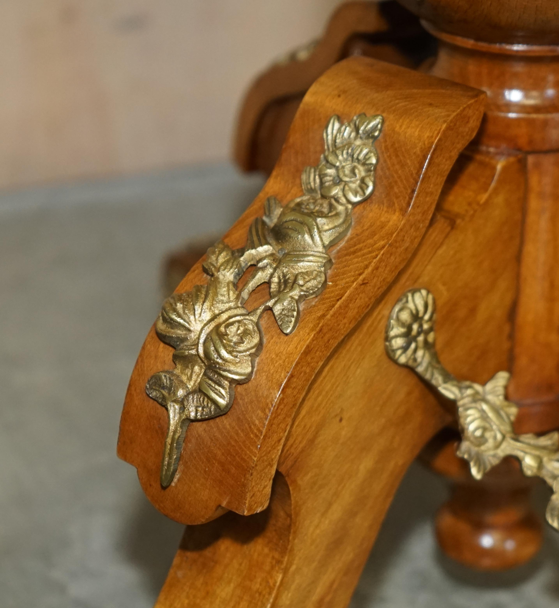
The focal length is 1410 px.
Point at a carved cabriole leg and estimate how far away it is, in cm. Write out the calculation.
Location: (332, 360)
Edges: (217, 607), (451, 84)
Apparent size = √((451 - 217)² + (607 - 84)²) = 573 px
Actual size ≈ 20.2 cm
Distance = focal length × actual size / apparent size = 1410 × 20.2 / 573 = 49.7 cm
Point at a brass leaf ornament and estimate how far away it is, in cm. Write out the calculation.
Location: (279, 265)
Edges: (161, 481), (377, 117)
Apparent size = √((377 - 161)² + (481 - 117)²) = 423 px
Actual size ≈ 14.4 cm
Distance = focal length × actual size / apparent size = 1410 × 14.4 / 423 = 48.0 cm
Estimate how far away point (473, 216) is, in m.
0.506
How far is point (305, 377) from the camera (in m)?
0.466
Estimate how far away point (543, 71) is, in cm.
50.9
